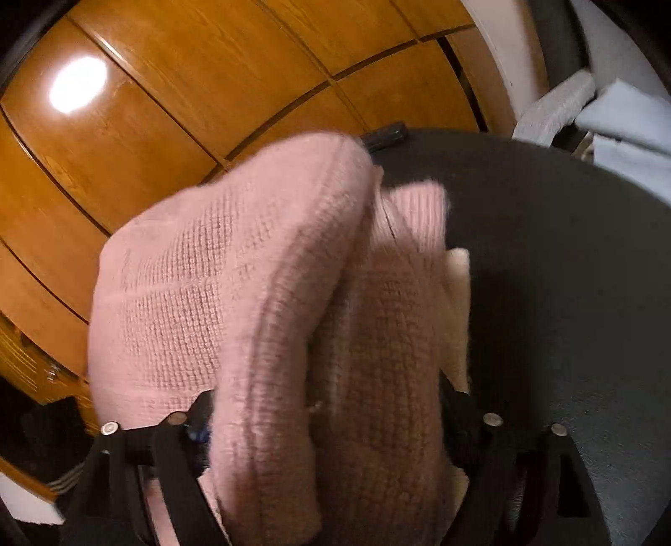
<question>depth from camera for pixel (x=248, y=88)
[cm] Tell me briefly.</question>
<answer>The distance from the camera to pixel (x=248, y=88) is 49.7 centimeters.</answer>
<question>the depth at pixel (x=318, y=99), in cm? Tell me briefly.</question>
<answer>From the viewpoint of this photo, pixel (x=318, y=99) is 57.9 centimeters away.</answer>
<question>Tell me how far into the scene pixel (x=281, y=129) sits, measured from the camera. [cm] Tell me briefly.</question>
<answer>Along the camera's viewing axis, pixel (x=281, y=129) is 59.5 centimeters out.</answer>
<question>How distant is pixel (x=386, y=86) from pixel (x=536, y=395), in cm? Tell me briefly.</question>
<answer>The actual distance between pixel (x=536, y=395) and pixel (x=386, y=86) is close to 86.2 centimeters.</answer>
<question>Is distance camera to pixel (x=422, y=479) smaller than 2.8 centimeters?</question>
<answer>No.</answer>
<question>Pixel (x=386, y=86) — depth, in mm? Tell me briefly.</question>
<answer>The distance from the camera to pixel (x=386, y=86) is 602 millimeters.</answer>
